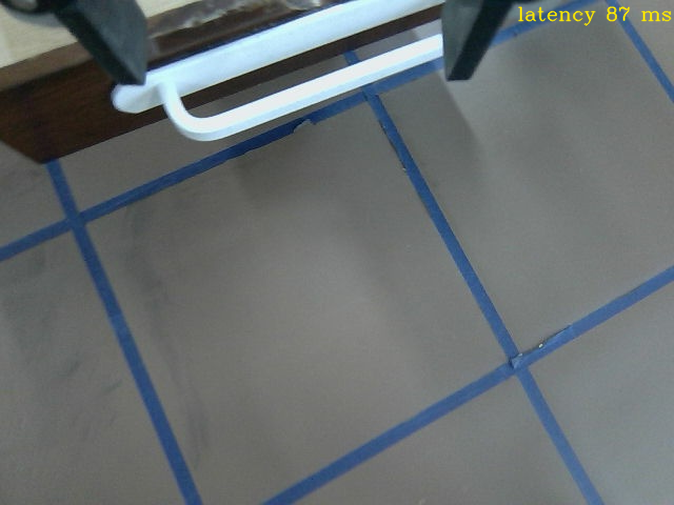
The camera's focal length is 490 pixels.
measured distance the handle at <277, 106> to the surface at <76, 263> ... 21 cm
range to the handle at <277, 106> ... 24 cm
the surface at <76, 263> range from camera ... 35 cm
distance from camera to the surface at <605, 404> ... 36 cm
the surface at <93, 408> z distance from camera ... 34 cm
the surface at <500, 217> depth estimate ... 39 cm
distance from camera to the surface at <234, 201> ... 37 cm
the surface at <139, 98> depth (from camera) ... 23 cm
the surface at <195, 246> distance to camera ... 36 cm
